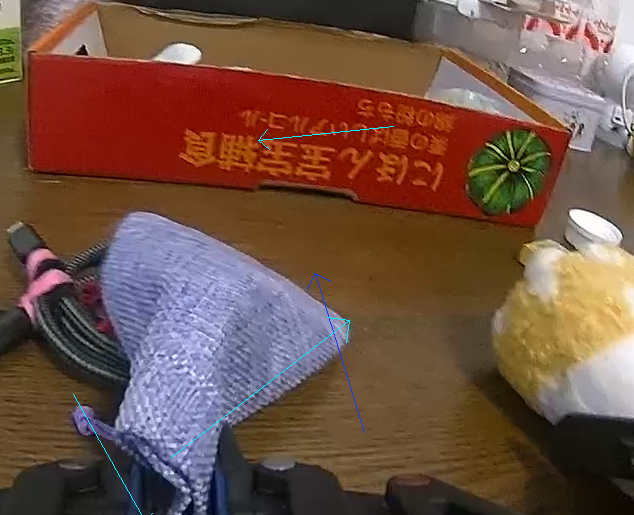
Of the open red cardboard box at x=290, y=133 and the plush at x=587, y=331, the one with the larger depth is the open red cardboard box.
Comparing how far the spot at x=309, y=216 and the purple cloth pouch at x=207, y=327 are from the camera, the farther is the spot at x=309, y=216.
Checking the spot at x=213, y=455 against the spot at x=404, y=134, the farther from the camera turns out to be the spot at x=404, y=134.
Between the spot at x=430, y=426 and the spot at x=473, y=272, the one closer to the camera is the spot at x=430, y=426.
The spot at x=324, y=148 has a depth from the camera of 342 mm.
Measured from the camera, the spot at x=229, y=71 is 308 mm away.
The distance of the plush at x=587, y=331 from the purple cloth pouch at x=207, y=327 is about 135 mm.
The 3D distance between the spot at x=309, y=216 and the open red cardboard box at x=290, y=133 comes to 47 mm.
